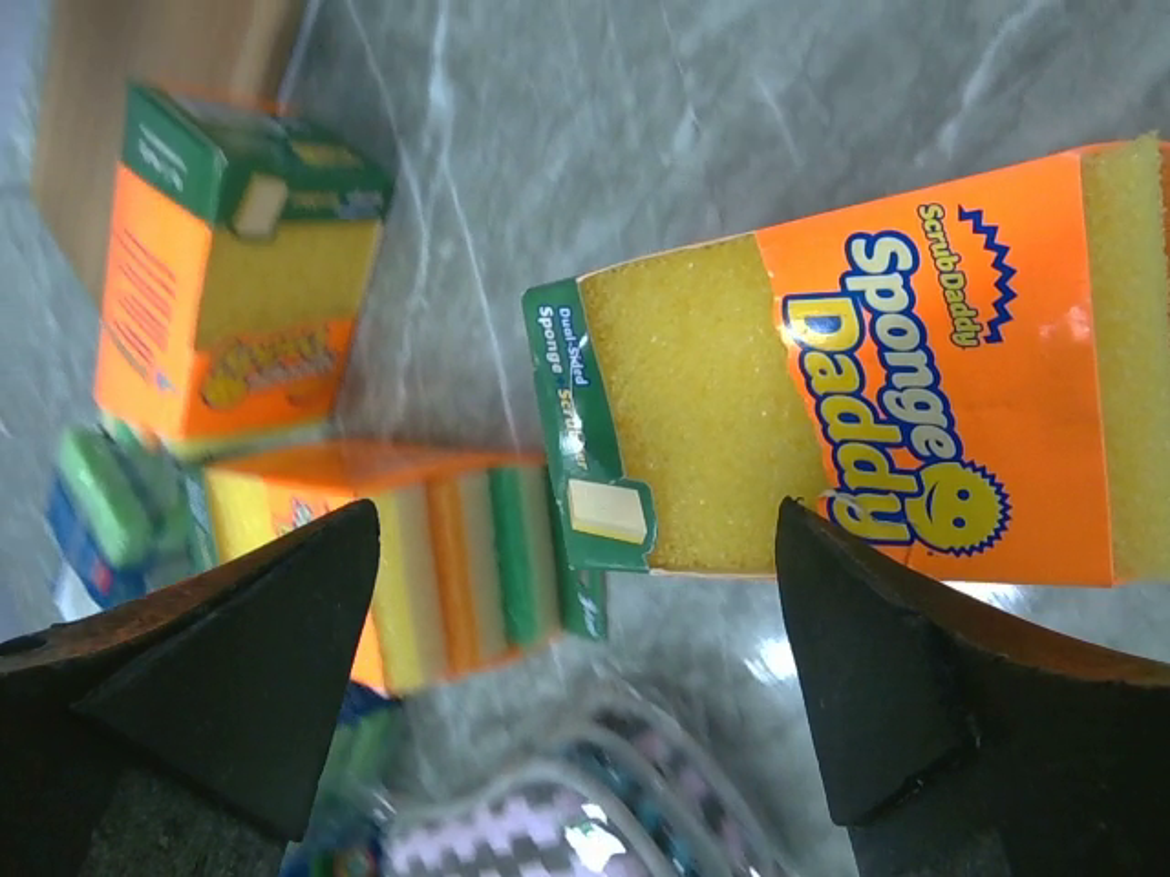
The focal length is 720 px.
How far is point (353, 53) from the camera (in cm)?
28.4
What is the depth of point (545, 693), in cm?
29.1
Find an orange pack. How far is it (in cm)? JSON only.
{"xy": [245, 223], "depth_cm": 24.5}
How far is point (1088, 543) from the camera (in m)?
0.11
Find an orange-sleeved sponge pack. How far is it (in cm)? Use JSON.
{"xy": [933, 364], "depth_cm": 12.1}
